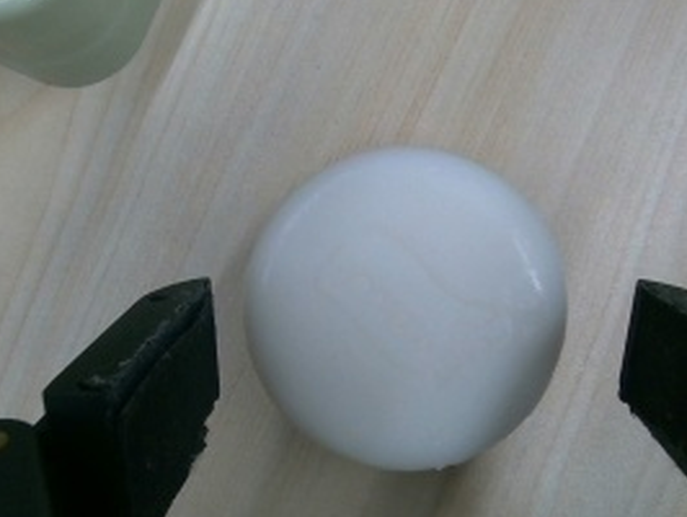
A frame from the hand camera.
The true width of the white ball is 2.5 inches.
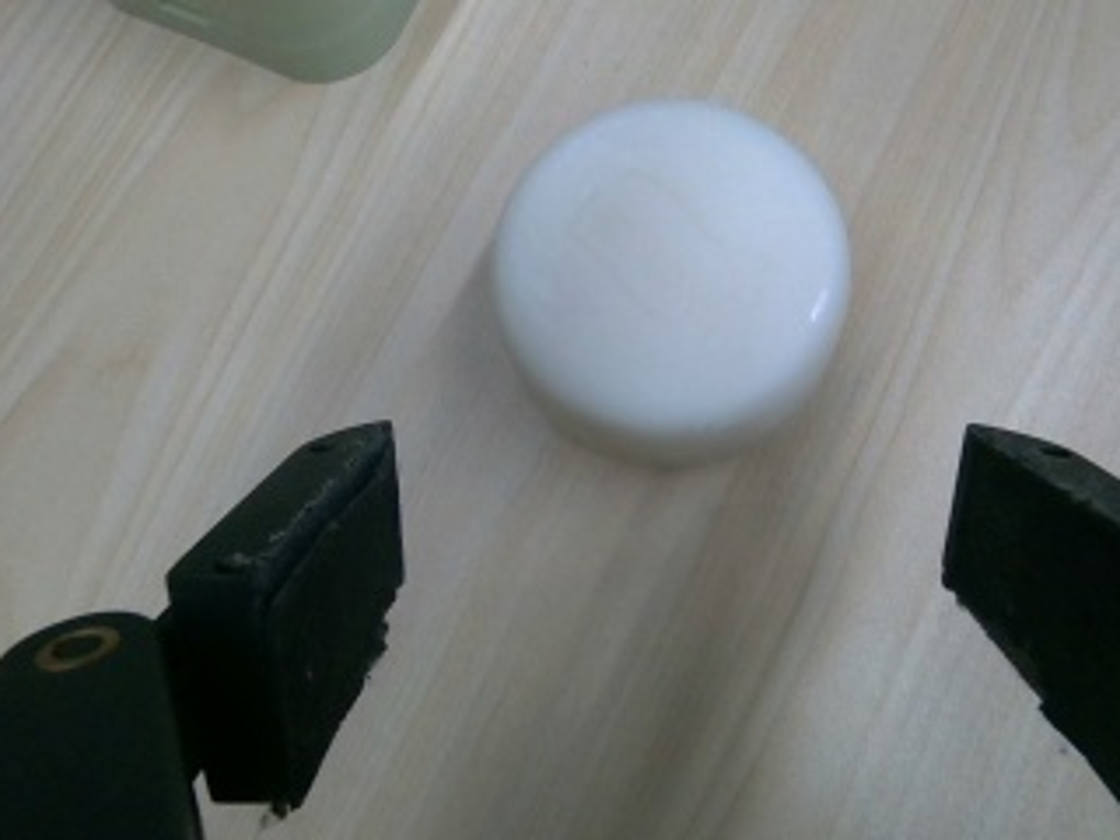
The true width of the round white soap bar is 2.5 inches.
